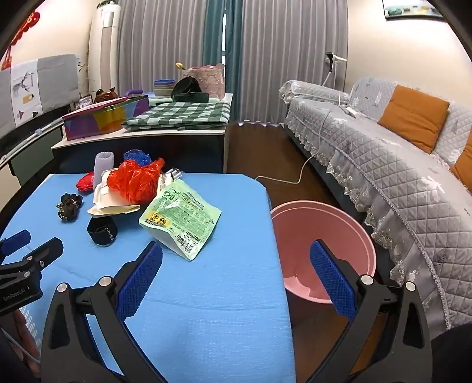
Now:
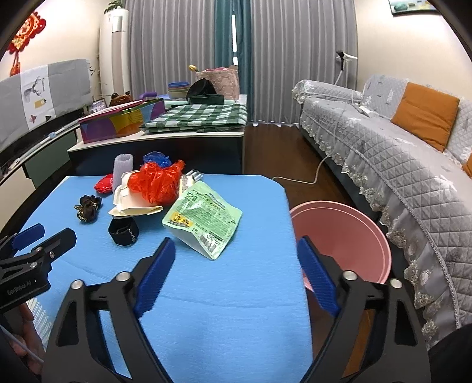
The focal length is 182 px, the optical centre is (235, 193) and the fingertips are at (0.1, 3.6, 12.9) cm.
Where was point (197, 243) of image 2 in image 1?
[174, 243]
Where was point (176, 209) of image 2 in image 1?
[153, 208]
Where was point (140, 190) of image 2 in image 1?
[119, 188]
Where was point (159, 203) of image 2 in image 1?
[137, 201]
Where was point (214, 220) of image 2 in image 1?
[191, 220]
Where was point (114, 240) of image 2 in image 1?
[93, 239]
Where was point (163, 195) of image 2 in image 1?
[142, 194]
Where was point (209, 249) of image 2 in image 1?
[186, 249]
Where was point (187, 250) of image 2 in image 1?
[164, 251]
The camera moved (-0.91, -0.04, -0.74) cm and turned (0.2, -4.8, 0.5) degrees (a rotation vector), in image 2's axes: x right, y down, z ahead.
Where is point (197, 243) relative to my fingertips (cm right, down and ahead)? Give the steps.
Match in image 1: (174, 243)
Lens distortion: small
Corrected for the turn = (174, 243) rotated by (-0.2, 4.8, -0.5) degrees = (191, 243)
Disparity in x = 191 − 197 = -6 px, too small to triangulate
Depth ≈ 23.6 cm
Right of the camera ≈ -5.2 cm
Down from the camera ≈ 6.7 cm
From the fingertips = (right, down, depth) − fingertips = (-5.2, 6.7, 23.6) − (0.1, 3.6, 12.9) = (-5.3, 3.1, 10.7) cm
Between the fingers? no
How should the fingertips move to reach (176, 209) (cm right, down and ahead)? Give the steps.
Match in image 1: (153, 208)
Lens distortion: small
Corrected for the turn = (153, 208) rotated by (-0.2, 4.8, -0.5) degrees = (171, 209)
Disparity in x = 171 − 176 = -5 px, too small to triangulate
Depth ≈ 25.6 cm
Right of the camera ≈ -8.7 cm
Down from the camera ≈ 2.4 cm
From the fingertips = (right, down, depth) − fingertips = (-8.7, 2.4, 25.6) − (0.1, 3.6, 12.9) = (-8.8, -1.2, 12.7) cm
Between the fingers? no
